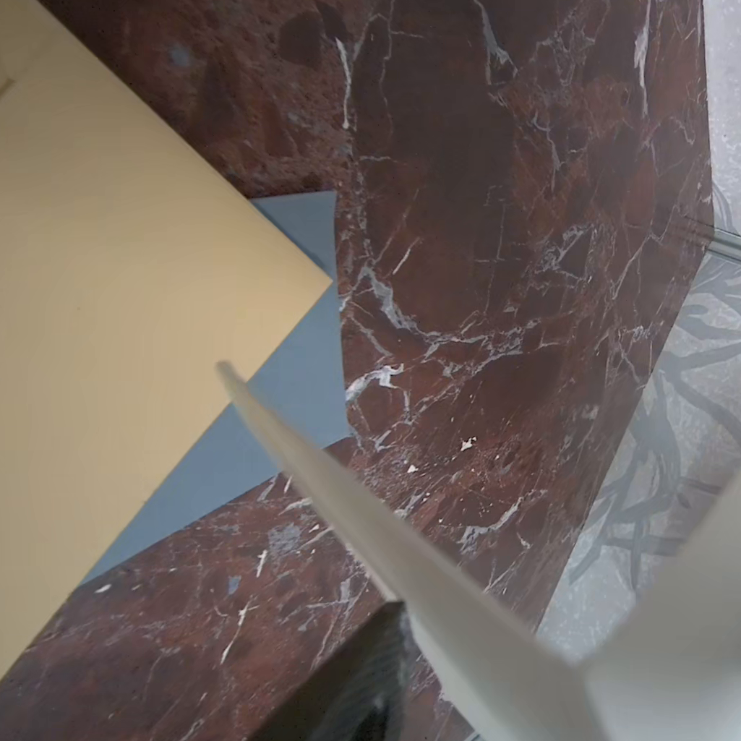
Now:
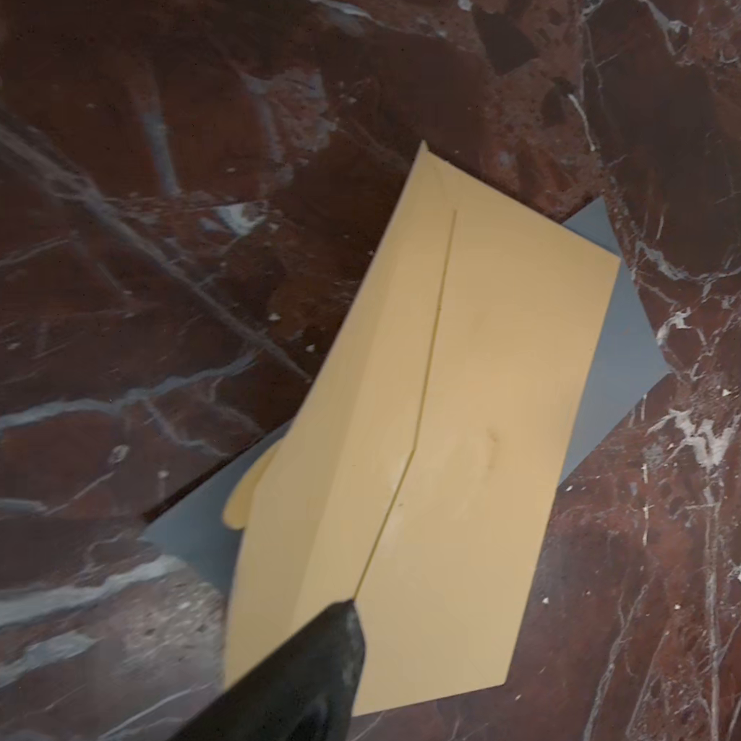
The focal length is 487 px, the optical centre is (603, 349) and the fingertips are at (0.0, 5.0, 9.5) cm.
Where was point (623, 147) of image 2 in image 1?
[389, 147]
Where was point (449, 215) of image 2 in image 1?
out of view
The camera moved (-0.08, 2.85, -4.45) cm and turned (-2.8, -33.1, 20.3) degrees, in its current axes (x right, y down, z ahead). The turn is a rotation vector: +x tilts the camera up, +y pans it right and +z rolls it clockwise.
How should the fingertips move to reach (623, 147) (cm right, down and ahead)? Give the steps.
In image 1: (389, 147)
Lens distortion: small, but non-square pixels can throw off triangulation
Depth ~ 26.4 cm
Right of the camera ~ 1.1 cm
Down from the camera ~ -10.3 cm
Offset = (right, down, depth) - fingertips = (1.1, -10.3, 26.4) - (0.0, 5.0, 9.5) = (1.1, -15.3, 16.9) cm
Between the fingers? no
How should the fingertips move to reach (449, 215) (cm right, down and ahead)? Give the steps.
In image 1: out of view, so can't triangulate
Depth ~ 20.2 cm
Right of the camera ~ -6.4 cm
Down from the camera ~ -5.2 cm
Offset = (right, down, depth) - fingertips = (-6.4, -5.2, 20.2) - (0.0, 5.0, 9.5) = (-6.4, -10.2, 10.7) cm
Between the fingers? no
